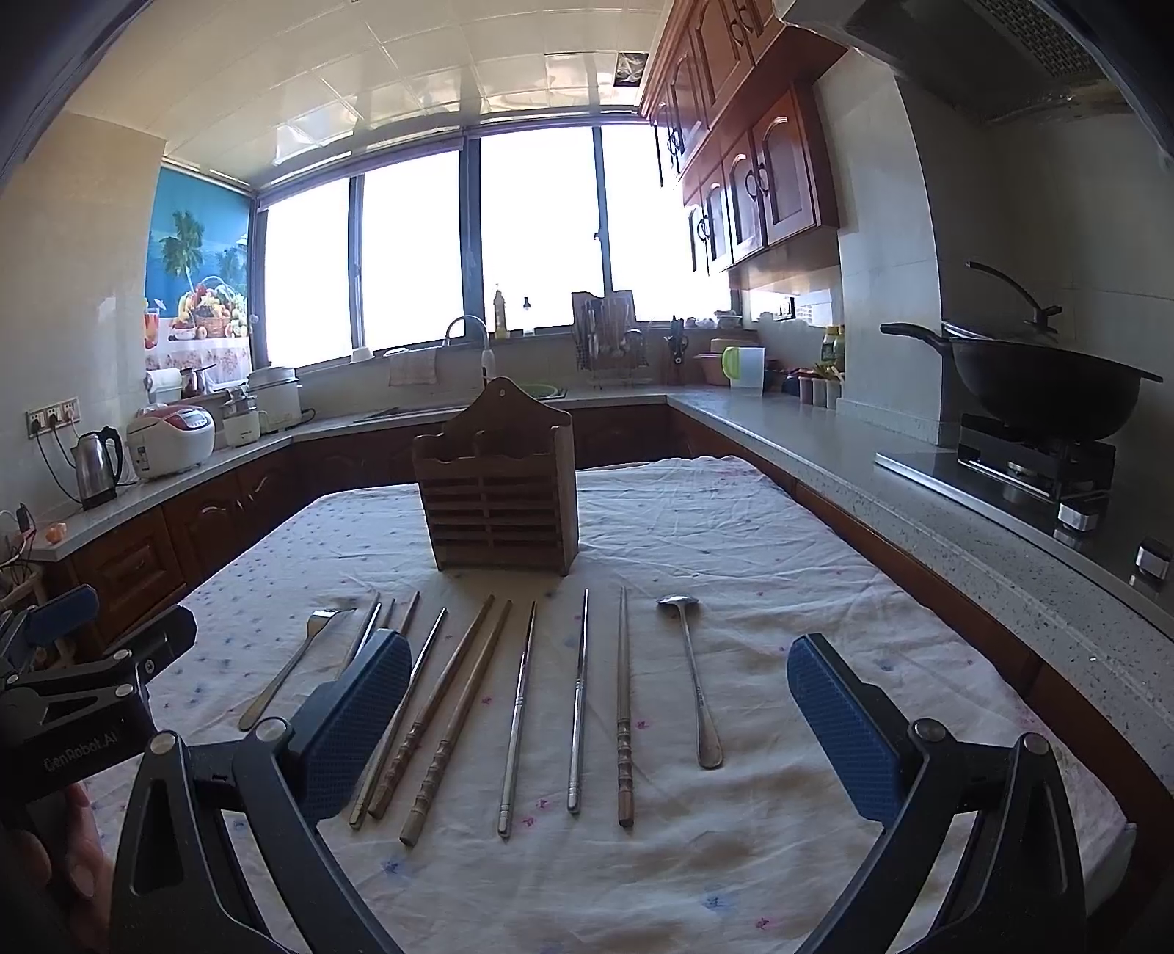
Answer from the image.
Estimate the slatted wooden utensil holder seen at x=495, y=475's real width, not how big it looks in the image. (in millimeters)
Roughly 156 mm

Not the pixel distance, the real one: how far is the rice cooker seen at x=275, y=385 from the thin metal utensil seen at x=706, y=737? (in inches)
Roughly 85.5 in

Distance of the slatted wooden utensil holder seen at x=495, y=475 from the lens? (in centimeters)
Roughly 40.7 cm

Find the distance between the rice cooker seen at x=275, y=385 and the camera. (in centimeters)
Roughly 162.3 cm

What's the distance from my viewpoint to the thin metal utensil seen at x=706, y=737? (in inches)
Roughly 8.7 in

